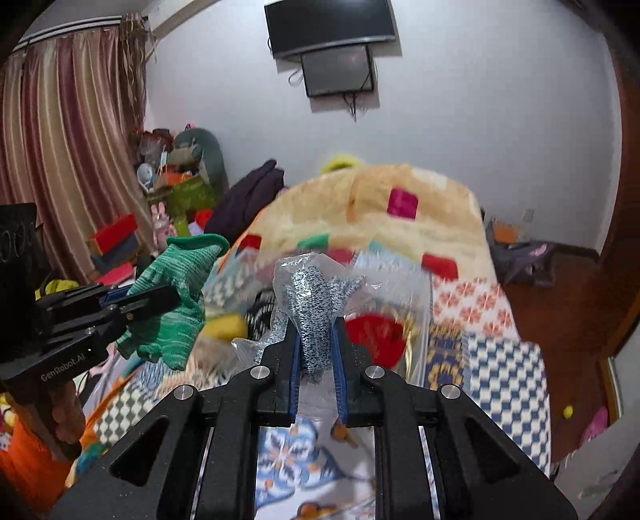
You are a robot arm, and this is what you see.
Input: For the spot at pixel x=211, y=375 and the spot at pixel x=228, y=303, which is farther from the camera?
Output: The spot at pixel x=228, y=303.
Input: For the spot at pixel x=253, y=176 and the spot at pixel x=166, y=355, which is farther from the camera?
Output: The spot at pixel x=253, y=176.
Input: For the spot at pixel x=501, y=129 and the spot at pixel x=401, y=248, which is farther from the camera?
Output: The spot at pixel x=501, y=129.
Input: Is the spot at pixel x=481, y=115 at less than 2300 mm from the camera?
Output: Yep.
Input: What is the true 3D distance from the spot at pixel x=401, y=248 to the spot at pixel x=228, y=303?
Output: ~395 mm.
